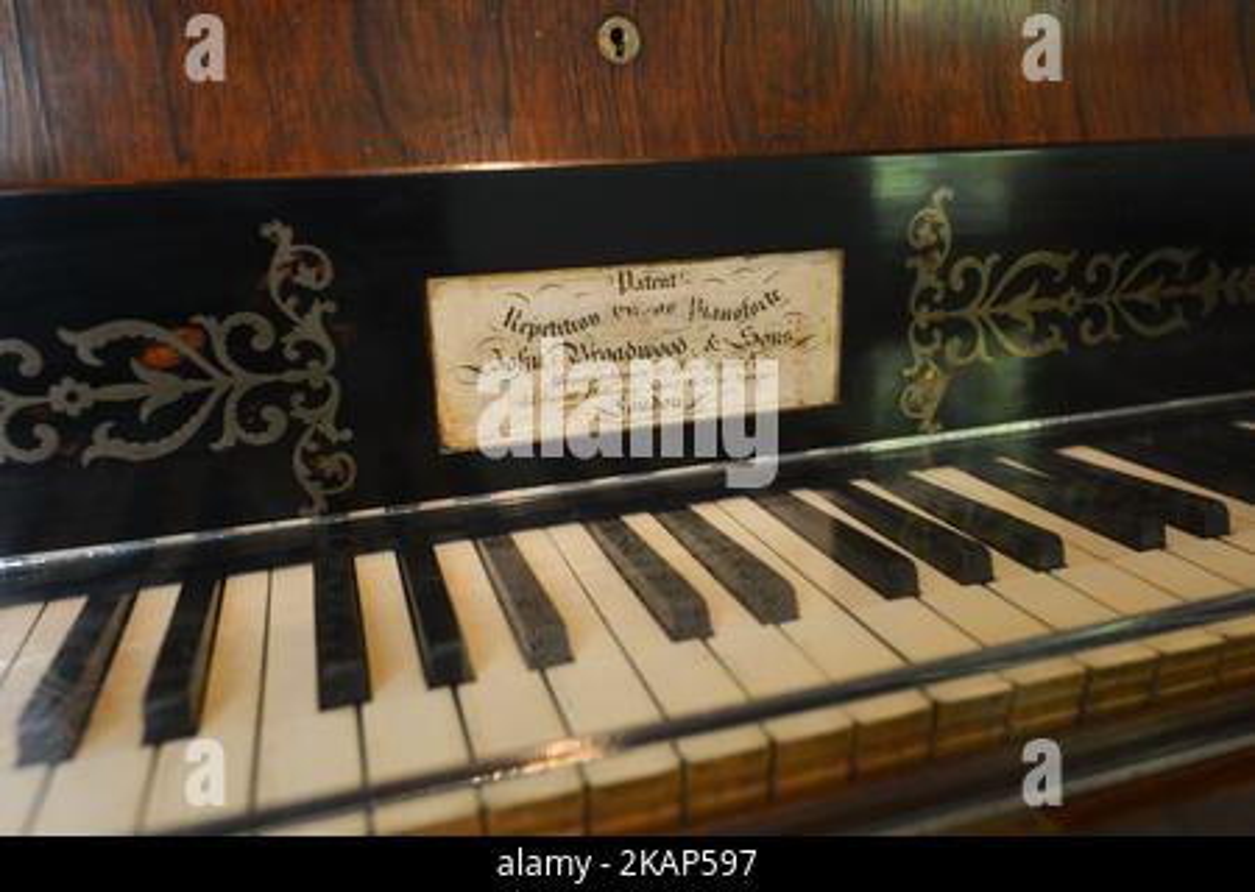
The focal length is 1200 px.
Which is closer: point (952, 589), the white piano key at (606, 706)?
the white piano key at (606, 706)
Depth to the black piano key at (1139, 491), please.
around 42.8cm
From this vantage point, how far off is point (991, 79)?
around 42.1cm
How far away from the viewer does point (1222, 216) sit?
around 47.5cm
